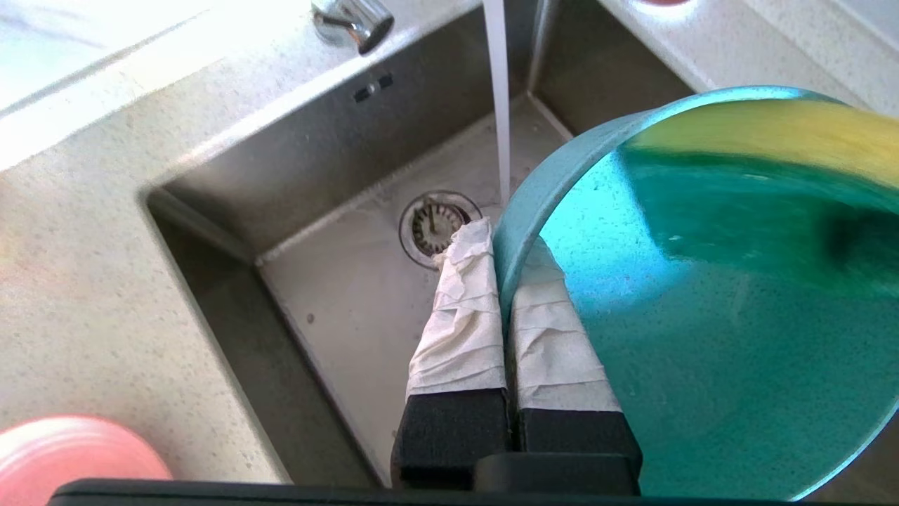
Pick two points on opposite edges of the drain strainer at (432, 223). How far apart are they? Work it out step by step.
Actual size ≈ 11.3 cm
Edges: (406, 254), (460, 193)
Size in the image = √((460 - 406)² + (254 - 193)²) = 81 px
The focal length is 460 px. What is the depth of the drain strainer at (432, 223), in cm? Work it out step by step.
Depth = focal length · actual size / size in the image = 460 · 11.3 / 81 = 64.2 cm
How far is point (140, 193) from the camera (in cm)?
40.7
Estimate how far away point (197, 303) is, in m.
0.384
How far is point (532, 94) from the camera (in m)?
0.670
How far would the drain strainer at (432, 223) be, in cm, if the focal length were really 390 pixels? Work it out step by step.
Depth = focal length · actual size / size in the image = 390 · 11.3 / 81 = 54.4 cm
